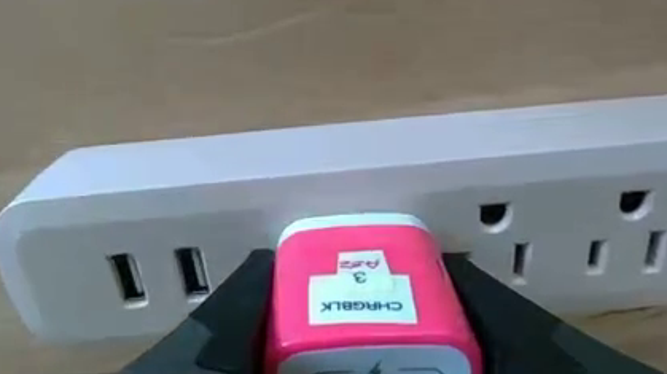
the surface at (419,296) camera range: 8 centimeters
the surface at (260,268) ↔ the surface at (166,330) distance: 3 centimeters
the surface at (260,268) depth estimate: 10 centimeters
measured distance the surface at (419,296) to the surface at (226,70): 6 centimeters
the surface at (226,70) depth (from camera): 11 centimeters
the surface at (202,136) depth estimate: 11 centimeters
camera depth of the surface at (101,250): 10 centimeters
